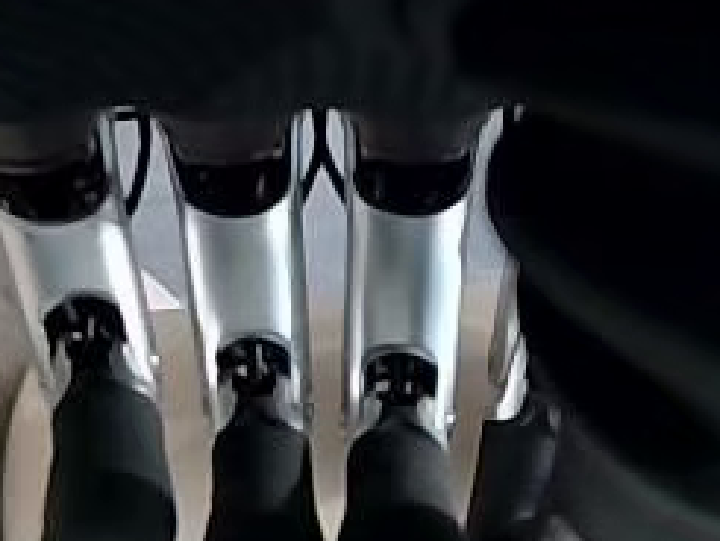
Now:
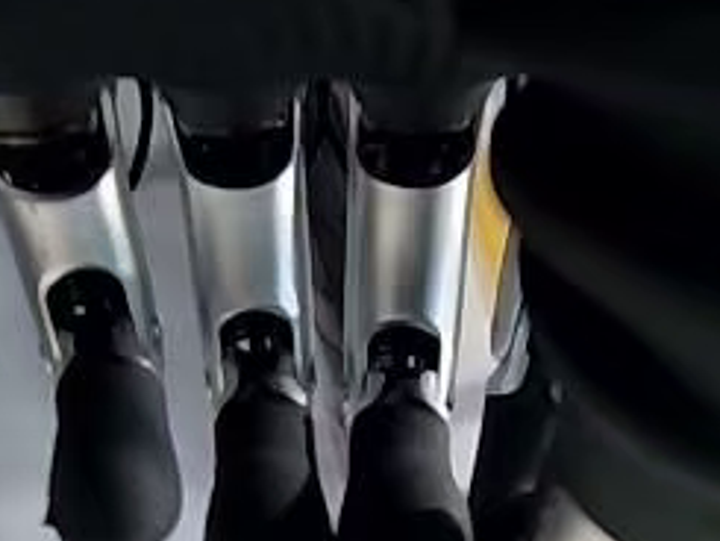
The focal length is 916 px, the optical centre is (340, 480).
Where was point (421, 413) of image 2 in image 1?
moved
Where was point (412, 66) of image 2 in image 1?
on the gripper
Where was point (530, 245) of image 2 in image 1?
on the gripper
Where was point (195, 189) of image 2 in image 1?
on the gripper
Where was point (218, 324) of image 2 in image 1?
on the gripper
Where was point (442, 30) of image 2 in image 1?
on the gripper
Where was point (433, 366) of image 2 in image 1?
moved
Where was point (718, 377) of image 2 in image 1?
on the gripper
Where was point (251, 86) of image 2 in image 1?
on the gripper
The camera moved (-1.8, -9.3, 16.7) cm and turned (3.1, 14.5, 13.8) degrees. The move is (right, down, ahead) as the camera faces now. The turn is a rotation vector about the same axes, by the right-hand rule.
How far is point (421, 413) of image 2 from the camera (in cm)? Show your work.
In image 1: it moved, so can't triangulate
Estimated depth ~ 13.3 cm
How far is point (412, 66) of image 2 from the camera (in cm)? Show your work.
In image 1: it moves with the camera, so can't triangulate
Estimated depth ~ 6.8 cm
